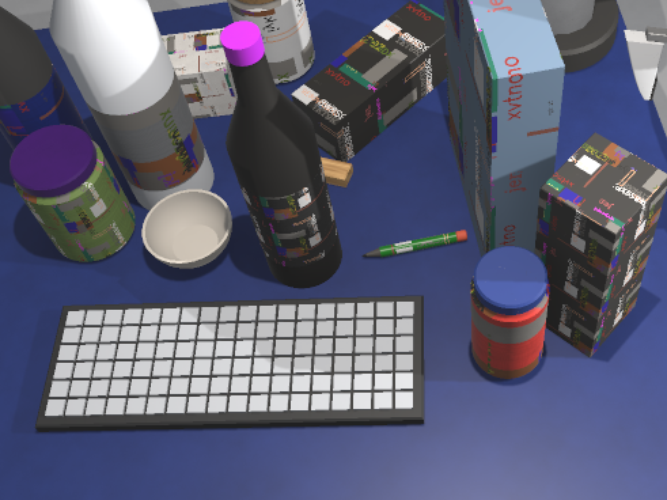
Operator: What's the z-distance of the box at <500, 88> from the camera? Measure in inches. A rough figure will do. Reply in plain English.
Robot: Depth: 27 inches.
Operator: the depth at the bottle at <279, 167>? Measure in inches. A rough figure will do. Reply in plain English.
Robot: That's 31 inches.
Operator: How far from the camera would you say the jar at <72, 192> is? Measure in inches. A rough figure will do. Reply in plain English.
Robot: Somewhere near 36 inches.
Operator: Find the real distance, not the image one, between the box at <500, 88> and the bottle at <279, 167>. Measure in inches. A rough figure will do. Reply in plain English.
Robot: That's roughly 8 inches.
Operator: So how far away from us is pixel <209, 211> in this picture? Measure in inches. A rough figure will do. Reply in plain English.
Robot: Depth: 39 inches.
